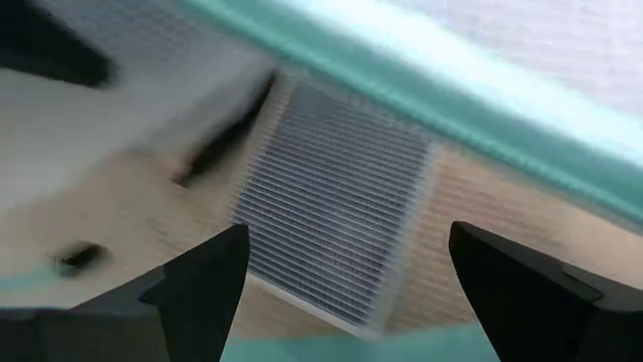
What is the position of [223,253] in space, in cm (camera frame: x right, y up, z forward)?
(-2.5, -1.8, 8.4)

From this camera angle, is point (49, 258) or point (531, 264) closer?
point (531, 264)

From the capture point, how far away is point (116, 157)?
0.546ft

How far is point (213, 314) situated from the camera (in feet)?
0.26

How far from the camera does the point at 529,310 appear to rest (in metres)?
0.07

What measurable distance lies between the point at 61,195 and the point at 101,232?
0.121 ft

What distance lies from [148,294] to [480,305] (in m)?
0.08

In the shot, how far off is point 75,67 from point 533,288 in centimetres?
13.5

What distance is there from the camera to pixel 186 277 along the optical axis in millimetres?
68

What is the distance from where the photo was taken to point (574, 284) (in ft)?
0.21

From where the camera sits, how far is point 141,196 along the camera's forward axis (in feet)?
0.51

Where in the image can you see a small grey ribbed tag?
[332, 236]

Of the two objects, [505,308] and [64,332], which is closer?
[64,332]

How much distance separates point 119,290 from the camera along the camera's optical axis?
0.06 meters

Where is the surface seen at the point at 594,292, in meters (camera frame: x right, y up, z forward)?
(0.052, -0.021, 0.061)

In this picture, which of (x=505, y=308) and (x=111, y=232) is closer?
(x=505, y=308)

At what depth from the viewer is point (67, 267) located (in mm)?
155
